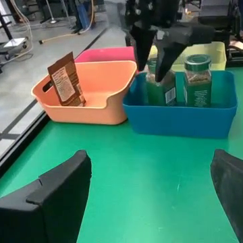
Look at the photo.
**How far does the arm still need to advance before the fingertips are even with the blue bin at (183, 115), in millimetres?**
249 millimetres.

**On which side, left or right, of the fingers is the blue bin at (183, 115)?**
Right.

